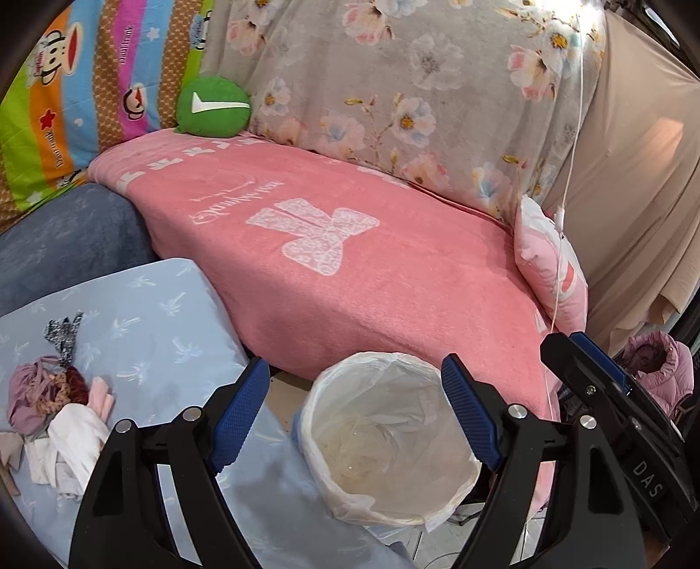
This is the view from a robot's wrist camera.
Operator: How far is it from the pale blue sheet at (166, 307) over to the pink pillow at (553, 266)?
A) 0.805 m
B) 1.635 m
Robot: A
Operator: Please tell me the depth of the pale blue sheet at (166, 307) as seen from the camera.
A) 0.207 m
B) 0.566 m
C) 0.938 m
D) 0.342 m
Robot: D
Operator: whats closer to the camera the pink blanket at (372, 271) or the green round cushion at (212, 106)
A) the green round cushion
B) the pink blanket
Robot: B
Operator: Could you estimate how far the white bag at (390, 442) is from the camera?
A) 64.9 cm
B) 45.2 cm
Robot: B
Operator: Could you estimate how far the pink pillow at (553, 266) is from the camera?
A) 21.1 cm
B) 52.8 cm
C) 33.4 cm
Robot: B
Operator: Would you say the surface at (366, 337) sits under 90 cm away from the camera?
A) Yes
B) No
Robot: A
